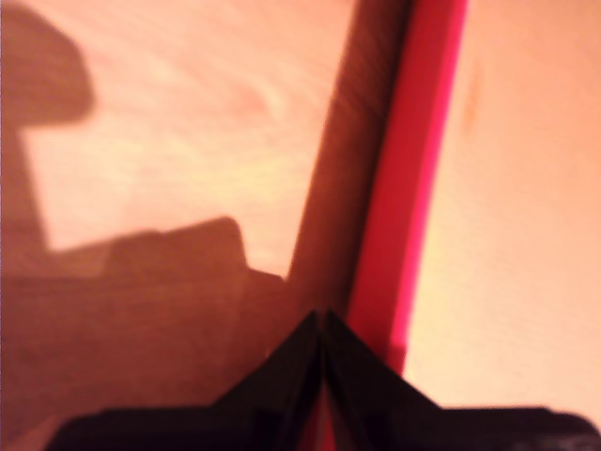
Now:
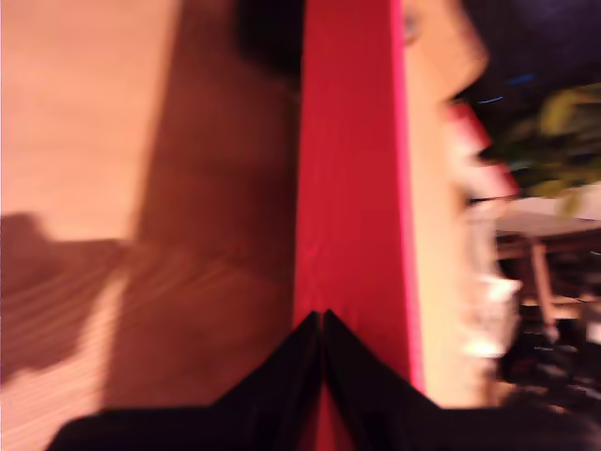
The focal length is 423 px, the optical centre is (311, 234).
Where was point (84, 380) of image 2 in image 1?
[274, 264]
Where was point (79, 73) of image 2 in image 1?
out of view
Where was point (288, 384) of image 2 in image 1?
on the gripper
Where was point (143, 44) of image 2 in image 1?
out of view
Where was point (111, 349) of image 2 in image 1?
[305, 238]
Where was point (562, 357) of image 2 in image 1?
out of view
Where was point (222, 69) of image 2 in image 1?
out of view
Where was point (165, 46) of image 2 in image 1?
out of view
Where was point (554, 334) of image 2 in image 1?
out of view
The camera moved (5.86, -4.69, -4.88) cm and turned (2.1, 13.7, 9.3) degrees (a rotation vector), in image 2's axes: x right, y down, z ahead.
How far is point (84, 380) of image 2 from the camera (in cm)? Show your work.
In image 1: (274, 264)
Lens distortion: small
With the camera's turn undone = (274, 264) rotated by (-2.1, -13.7, -9.3) degrees = (175, 296)
Shift in x = 175 - 84 = 91 px
Pixels from centre = 175 - 311 = -136 px
Depth = (focal length * move right - pixels from centre * move ahead) / shift = (423 * 5.86 - (-136) * (-4.88)) / 91 = (2478.78 - 663.68) / 91 = 1815.1 / 91 = 19.9 cm
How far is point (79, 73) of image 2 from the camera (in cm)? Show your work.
In image 1: out of view, so can't triangulate
Depth: about 22.7 cm
